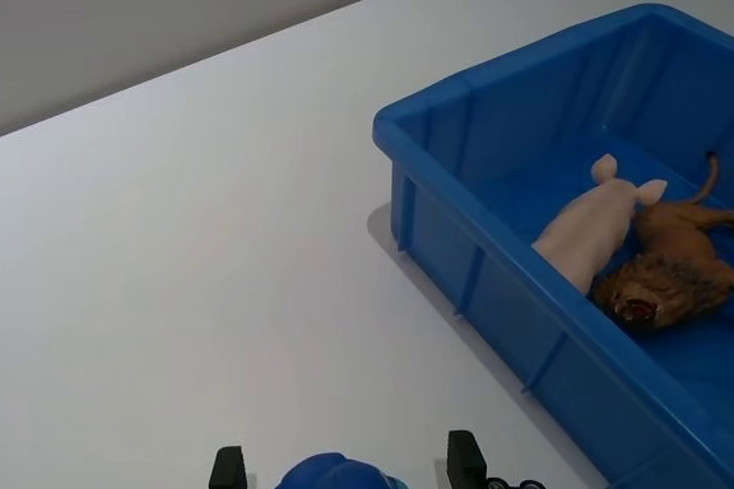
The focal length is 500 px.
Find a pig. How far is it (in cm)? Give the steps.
Location: (582, 224)
Endpoints: (574, 200), (623, 237)
Apparent span = √((623 - 574)² + (237 - 200)²) = 61 px
Physical span ≈ 2.5 cm
Distance from the camera = focal length × physical span / apparent span = 500 × 2.5 / 61 = 20.5 cm
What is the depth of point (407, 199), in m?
0.22
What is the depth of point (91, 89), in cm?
35.1
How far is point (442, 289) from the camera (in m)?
0.24
